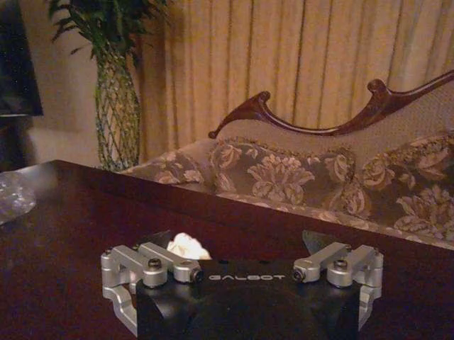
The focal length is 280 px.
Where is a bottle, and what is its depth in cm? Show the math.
Pixel: (18, 200)
Edges: (18, 173), (18, 216)
Size in pixels = 216 - 173 = 43 px
True size ≈ 6.1 cm
Distance from the camera = focal length · true size / size in pixels = 280 · 6.1 / 43 = 39.7 cm
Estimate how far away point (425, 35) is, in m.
1.553
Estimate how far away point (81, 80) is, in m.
2.501
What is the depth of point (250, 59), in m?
2.059
